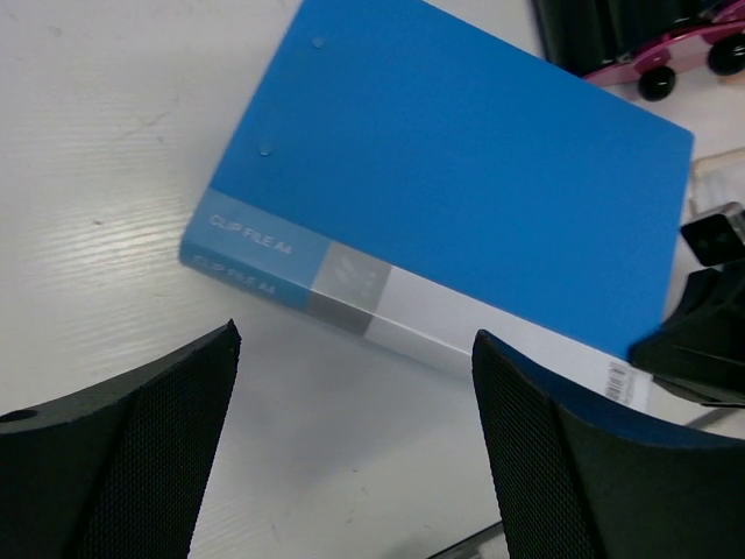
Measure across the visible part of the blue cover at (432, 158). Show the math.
Actual size ≈ 30.2 cm
Edges: (245, 115), (679, 215)
Apparent size = sqrt((679 - 245)^2 + (215 - 115)^2) = 445 px
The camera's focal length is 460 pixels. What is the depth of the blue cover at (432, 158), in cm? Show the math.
Depth = focal length * actual size / apparent size = 460 * 30.2 / 445 = 31.2 cm
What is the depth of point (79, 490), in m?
0.071
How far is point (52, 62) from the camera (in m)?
0.266
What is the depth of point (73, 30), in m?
0.270
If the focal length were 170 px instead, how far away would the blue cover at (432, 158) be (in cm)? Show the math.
Depth = focal length * actual size / apparent size = 170 * 30.2 / 445 = 11.5 cm
